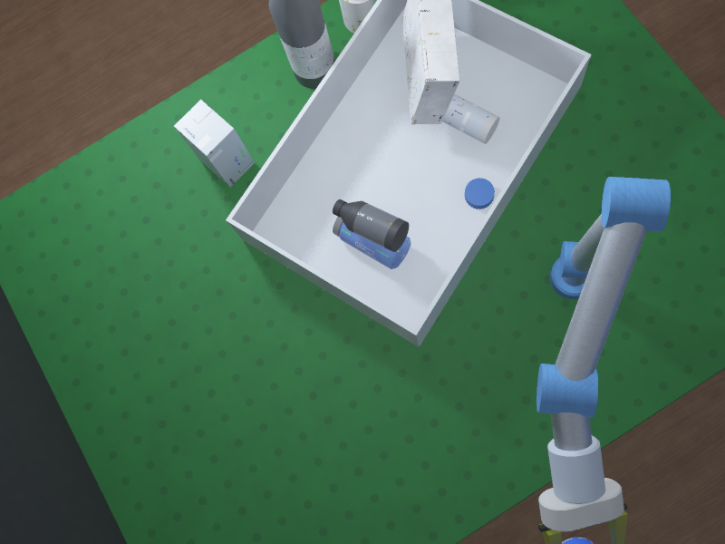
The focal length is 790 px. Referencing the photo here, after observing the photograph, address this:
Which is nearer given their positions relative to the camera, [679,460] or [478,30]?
[478,30]

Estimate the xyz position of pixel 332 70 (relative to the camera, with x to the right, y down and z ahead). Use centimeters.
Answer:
(-5.6, -37.5, 146.8)

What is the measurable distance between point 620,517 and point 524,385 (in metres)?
0.41

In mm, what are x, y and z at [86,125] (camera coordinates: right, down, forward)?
(-825, -437, 2359)

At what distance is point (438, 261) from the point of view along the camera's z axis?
147.2cm

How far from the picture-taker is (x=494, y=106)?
1.54 meters

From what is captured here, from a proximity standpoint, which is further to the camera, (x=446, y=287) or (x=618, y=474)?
(x=618, y=474)

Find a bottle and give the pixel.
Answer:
(372,223)

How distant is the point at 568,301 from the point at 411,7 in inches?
23.79

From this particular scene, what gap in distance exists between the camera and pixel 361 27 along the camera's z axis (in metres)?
1.48

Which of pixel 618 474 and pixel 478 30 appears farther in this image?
pixel 618 474

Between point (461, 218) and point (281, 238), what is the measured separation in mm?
346

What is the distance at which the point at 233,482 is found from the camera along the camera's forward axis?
55.54 inches

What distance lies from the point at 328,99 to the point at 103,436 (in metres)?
0.76

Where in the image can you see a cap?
[479,193]

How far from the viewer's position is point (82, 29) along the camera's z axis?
244.9cm

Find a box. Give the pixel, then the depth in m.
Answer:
[430, 59], 1.335 m

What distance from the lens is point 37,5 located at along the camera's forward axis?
2.49m

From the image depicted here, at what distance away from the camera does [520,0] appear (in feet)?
5.24

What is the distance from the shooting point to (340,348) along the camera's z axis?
1453 millimetres
